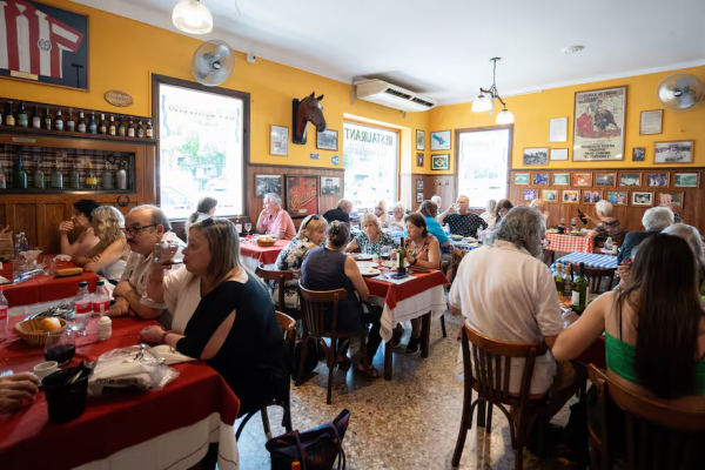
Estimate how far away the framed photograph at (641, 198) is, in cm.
710.5
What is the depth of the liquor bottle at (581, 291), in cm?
247.5
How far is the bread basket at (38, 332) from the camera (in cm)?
171.2
